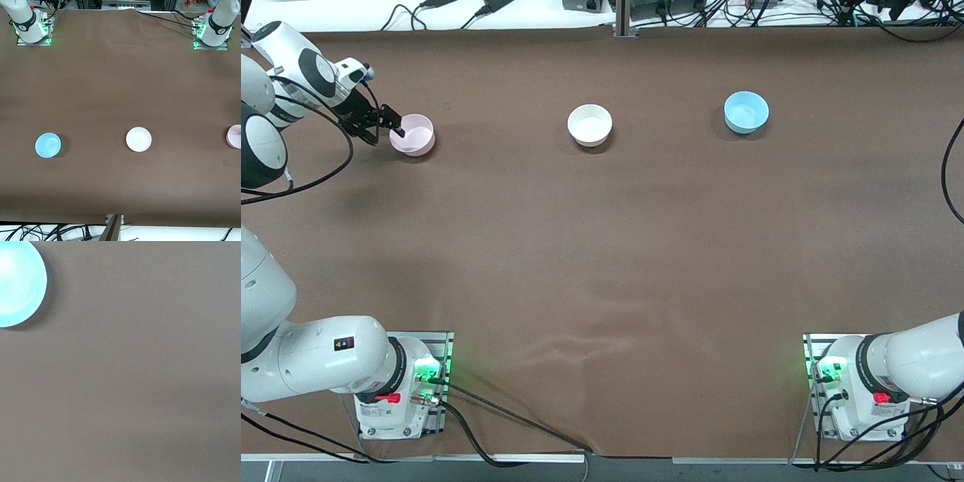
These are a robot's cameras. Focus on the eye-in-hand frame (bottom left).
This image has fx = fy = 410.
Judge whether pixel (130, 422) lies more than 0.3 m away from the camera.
Yes.
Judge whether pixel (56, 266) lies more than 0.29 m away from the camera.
Yes.
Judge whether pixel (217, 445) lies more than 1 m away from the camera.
No.
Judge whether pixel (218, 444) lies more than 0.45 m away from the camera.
Yes.
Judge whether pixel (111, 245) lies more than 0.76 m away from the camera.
No.
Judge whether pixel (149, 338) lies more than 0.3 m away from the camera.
Yes.
